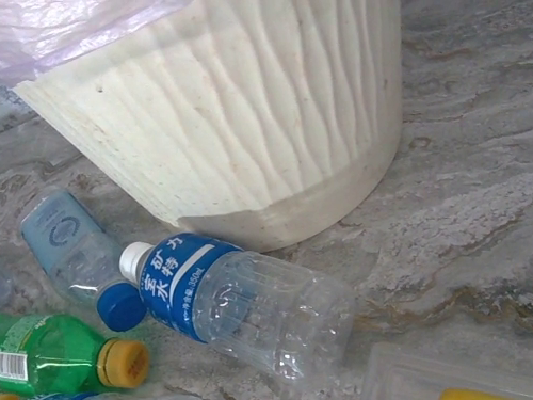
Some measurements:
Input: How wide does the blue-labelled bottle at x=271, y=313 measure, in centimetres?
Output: 5.8
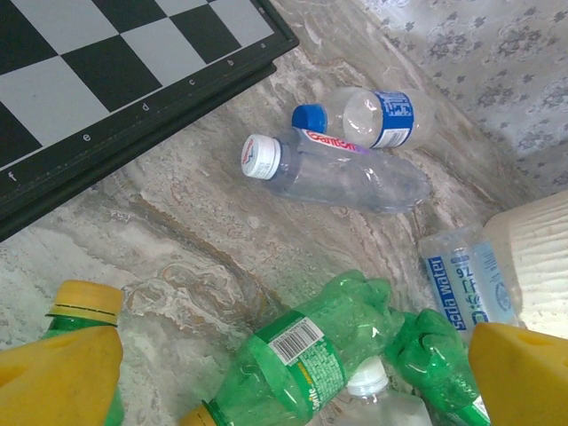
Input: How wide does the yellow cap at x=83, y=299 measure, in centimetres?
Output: 1.7
